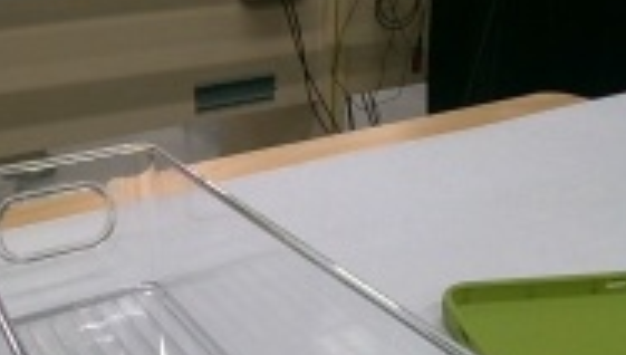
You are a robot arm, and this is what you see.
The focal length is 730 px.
<question>farther from camera: the phone case seen at column 547, row 329 or the point at column 366, row 8?</question>
<answer>The point at column 366, row 8</answer>
<question>What depth would a depth sensor at the camera report for the point at column 108, row 95? (Unit: mm) Write numbers in words.</question>
<answer>One thousand five hundred fifty millimetres</answer>
<question>Report the depth value at the point at column 510, row 259. (Unit: mm) Write numbers in words.</question>
<answer>Three hundred ninety-nine millimetres</answer>
<question>Report the depth value at the point at column 453, row 239. (Unit: mm) Write numbers in words.</question>
<answer>Four hundred eighteen millimetres</answer>
<question>Is the point at column 212, row 329 out past 200 millimetres from the camera? Reply YES or NO.</question>
<answer>YES</answer>
